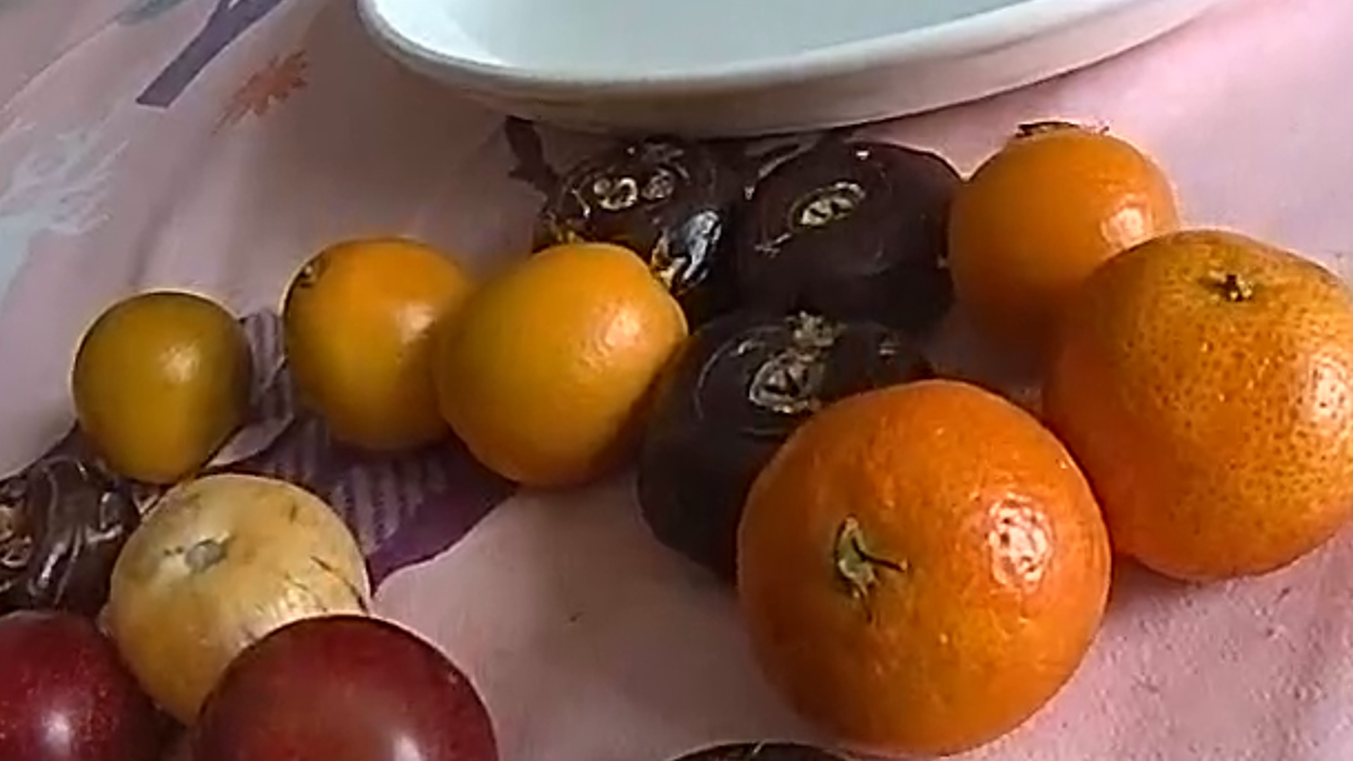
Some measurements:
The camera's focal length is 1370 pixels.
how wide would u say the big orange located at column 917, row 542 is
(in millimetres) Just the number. 42
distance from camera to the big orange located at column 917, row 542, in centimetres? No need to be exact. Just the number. 15
